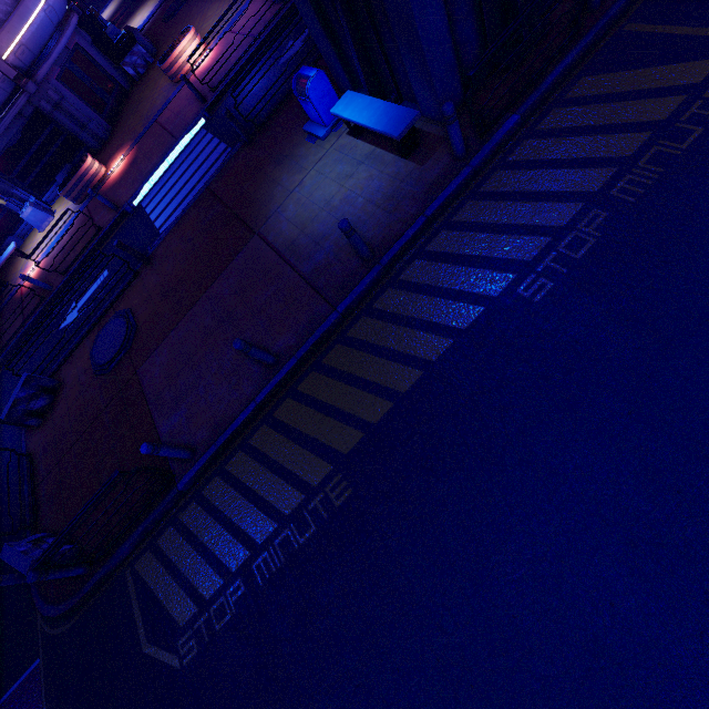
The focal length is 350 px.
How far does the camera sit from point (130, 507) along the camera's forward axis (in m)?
7.38

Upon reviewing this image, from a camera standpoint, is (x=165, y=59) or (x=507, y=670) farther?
(x=165, y=59)

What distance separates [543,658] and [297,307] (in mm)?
6664

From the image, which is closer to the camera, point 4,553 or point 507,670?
point 507,670

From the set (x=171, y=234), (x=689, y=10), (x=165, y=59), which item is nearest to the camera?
(x=689, y=10)

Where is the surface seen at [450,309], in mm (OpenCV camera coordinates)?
(1657, -776, 6129)

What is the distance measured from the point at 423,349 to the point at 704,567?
4153 millimetres

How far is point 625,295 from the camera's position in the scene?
16.2ft

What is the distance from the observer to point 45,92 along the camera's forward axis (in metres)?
16.3

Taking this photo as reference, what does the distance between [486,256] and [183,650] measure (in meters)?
8.75

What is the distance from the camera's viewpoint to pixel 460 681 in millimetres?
4344

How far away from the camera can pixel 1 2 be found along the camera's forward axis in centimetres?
1462

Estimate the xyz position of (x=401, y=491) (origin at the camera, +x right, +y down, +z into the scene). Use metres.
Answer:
(0.72, 2.11, 5.46)

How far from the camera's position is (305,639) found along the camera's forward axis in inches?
211

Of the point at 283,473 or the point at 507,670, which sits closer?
the point at 507,670

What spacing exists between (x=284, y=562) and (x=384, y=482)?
2242 mm

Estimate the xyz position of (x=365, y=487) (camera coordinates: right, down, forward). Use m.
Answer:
(0.17, 2.16, 5.75)

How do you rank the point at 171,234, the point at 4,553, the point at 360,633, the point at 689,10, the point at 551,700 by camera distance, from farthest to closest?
1. the point at 171,234
2. the point at 4,553
3. the point at 689,10
4. the point at 360,633
5. the point at 551,700

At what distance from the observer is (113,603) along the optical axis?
7.43 meters

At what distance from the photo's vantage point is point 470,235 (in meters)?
6.46

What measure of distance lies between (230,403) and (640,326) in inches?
283

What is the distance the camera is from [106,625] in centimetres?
730

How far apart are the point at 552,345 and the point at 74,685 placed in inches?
437
